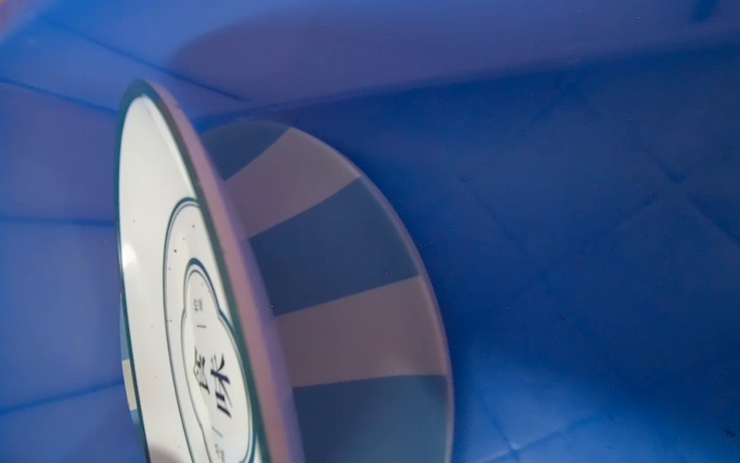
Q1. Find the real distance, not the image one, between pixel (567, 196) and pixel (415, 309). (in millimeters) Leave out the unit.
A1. 53

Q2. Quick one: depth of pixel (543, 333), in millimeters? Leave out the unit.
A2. 121

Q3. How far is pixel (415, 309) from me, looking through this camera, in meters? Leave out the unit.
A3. 0.133

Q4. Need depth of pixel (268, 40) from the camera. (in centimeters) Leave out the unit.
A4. 11.3

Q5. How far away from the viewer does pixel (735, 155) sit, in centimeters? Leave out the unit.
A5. 10.4

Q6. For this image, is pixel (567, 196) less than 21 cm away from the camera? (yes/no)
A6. yes

